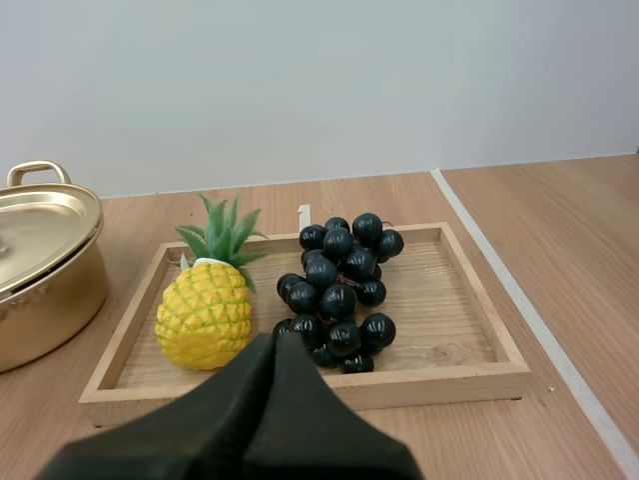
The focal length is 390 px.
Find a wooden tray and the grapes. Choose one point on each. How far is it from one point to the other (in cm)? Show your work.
Wooden tray: at (479, 385), depth ≈ 22.1 cm
Grapes: at (339, 291), depth ≈ 23.0 cm
Difference in the image plane ≈ 9.6 cm
Depth difference = 23.0 - 22.1 = 0.9 cm
Distance = √(difference in the image plane² + depth difference²) = √(9.6² + 0.9²) = 9.6 cm
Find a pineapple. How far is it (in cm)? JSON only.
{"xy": [205, 314], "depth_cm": 22.1}
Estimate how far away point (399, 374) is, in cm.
22.1
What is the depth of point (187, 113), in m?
0.430
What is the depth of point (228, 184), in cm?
48.4
